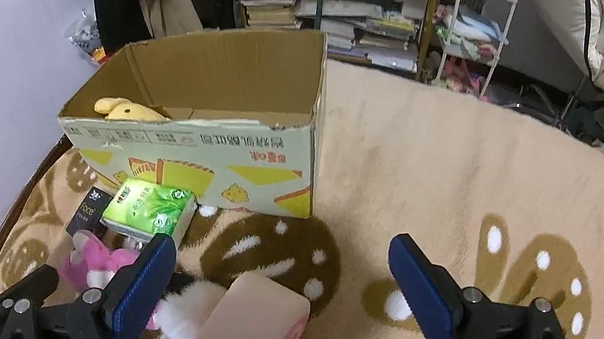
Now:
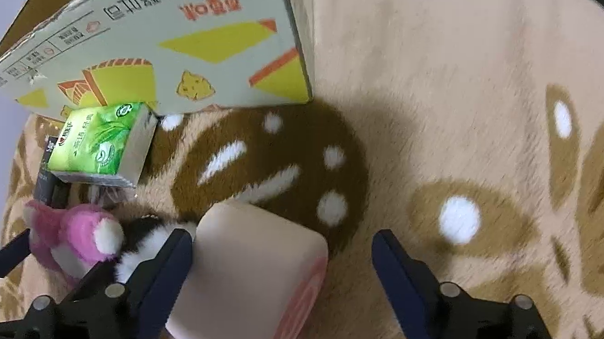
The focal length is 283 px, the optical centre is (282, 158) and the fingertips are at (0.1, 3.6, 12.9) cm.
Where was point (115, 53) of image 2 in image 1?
[191, 159]
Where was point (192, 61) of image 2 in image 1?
[242, 180]
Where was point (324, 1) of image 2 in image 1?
[329, 141]
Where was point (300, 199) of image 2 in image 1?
[293, 280]
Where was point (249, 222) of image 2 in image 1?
[264, 285]
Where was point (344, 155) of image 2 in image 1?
[326, 256]
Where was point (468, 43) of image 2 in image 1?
[426, 186]
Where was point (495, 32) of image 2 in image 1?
[451, 175]
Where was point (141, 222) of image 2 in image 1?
[178, 276]
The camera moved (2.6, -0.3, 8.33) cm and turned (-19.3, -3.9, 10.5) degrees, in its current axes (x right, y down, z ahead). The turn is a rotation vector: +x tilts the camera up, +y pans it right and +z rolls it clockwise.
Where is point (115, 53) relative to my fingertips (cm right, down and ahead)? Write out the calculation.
In image 1: (191, 159)
Lens distortion: too large to triangulate
Depth: about 12.0 cm
Right of the camera: about -8.6 cm
Down from the camera: about -5.4 cm
Offset = (right, down, depth) - fingertips = (-8.6, -5.4, 12.0) - (0.1, 3.6, 12.9) = (-8.7, -9.0, -0.9) cm
If I closed now, would that point be between the fingertips? no
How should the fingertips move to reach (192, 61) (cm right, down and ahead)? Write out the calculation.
In image 1: (242, 180)
Lens distortion: too large to triangulate
Depth: about 13.2 cm
Right of the camera: about -4.6 cm
Down from the camera: about -4.9 cm
Offset = (right, down, depth) - fingertips = (-4.6, -4.9, 13.2) - (0.1, 3.6, 12.9) = (-4.7, -8.5, 0.3) cm
If I closed now, would that point be between the fingertips? no
